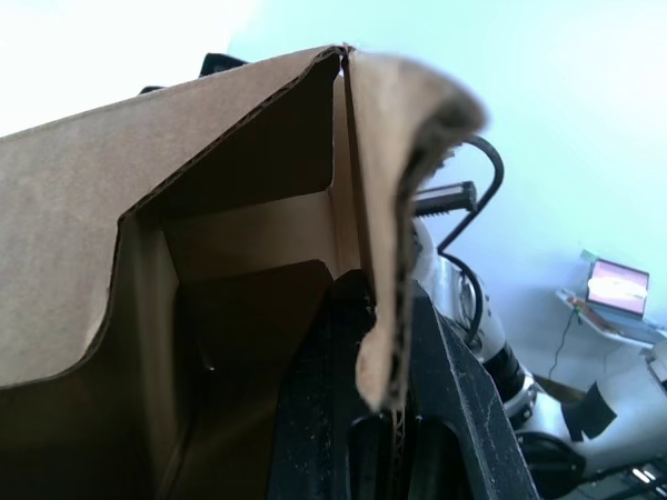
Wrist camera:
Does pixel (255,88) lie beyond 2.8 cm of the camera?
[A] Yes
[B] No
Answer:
A
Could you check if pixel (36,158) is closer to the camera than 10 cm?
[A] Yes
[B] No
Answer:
A
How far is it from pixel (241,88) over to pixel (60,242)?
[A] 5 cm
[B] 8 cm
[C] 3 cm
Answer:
C
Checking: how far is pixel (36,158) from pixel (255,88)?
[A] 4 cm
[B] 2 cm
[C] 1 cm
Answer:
A
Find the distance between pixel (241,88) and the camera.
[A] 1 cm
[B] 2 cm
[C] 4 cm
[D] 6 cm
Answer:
D
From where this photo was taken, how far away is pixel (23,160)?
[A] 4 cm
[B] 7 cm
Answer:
B
